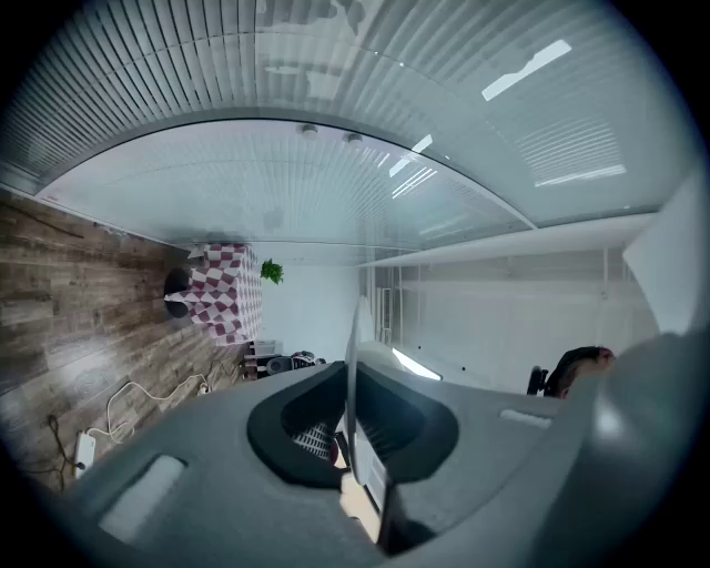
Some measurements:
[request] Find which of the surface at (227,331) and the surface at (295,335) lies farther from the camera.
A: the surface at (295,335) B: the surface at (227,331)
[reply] A
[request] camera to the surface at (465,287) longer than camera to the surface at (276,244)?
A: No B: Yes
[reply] B
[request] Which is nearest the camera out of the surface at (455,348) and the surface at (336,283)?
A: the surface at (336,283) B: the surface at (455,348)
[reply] B
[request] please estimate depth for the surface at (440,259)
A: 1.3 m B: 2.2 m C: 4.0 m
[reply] B
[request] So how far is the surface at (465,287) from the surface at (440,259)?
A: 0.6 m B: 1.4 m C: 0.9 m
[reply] A
